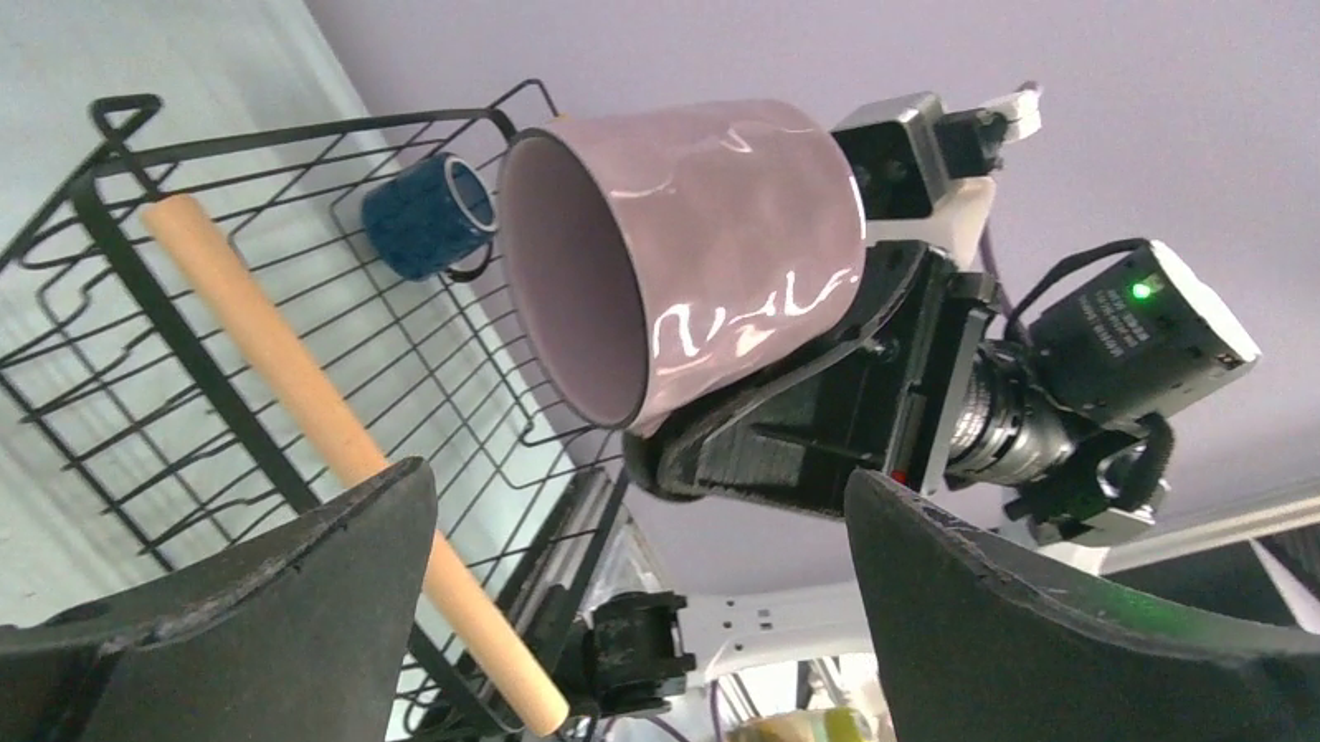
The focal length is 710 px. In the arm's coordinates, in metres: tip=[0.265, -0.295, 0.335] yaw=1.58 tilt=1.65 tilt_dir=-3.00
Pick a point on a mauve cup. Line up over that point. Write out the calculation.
Mauve cup: pixel (683, 215)
Going straight down, the gripper lands: left of the image
Gap right in the image ≈ -0.019 m (as if seen from straight overhead; perspective puts the point's pixel right of the landing spot)
Gap up in the image ≈ 0.062 m
Image right, in the arm's axes = (cos(yaw), sin(yaw)) = (cos(1.58), sin(1.58)) = (-0.009, 1.000)
Image up, in the arm's axes = (-sin(yaw), cos(yaw)) = (-1.000, -0.009)
Move = gap right × image right + gap up × image up = -0.019 × (-0.009, 1.000) + 0.062 × (-1.000, -0.009) = (-0.062, -0.020) m
New position = tip + move = (0.265, -0.295) + (-0.062, -0.020) = (0.203, -0.315) m
Length of the move = √((-0.062)² + (-0.020)²) = 0.065 m
Lined up before moving (within 0.02 m)? 0.065 ≥ 0.02, so no
